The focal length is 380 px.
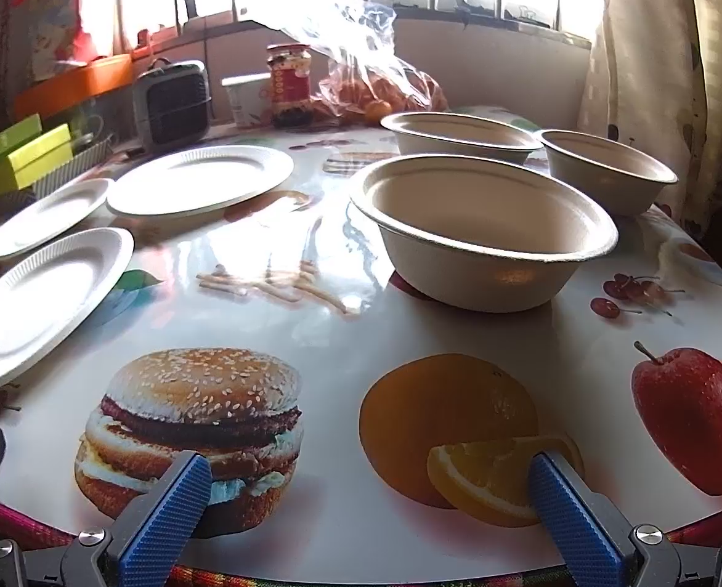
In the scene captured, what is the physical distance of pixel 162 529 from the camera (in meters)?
0.07

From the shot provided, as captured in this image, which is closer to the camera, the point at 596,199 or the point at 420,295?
the point at 420,295

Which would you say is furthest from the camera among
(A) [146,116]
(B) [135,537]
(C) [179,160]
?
(A) [146,116]

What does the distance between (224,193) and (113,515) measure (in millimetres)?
273

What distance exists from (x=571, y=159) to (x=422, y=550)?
26.5 cm

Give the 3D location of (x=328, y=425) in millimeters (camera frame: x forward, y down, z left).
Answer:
(125, 45, 12)

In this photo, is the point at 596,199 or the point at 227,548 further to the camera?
the point at 596,199

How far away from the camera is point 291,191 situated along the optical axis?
0.978 feet

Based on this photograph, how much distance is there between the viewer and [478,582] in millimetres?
79

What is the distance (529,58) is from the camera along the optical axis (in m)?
0.65

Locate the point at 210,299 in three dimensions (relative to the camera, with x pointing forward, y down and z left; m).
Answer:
(0.186, 0.001, 0.078)

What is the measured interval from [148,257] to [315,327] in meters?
0.14

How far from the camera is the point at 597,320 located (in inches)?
6.50

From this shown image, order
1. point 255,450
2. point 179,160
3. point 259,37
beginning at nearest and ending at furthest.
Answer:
point 255,450, point 179,160, point 259,37

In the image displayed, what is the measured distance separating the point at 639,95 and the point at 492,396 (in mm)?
625

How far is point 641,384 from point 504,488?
8.7 cm

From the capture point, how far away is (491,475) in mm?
106

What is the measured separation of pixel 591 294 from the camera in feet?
0.60

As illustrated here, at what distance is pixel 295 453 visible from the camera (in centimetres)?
11.5

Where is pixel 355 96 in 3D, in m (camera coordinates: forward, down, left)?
(0.519, -0.299, 0.009)

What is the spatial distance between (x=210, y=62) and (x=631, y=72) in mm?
825

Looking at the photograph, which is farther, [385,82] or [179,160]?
[385,82]

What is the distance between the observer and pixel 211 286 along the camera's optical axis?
0.642 feet
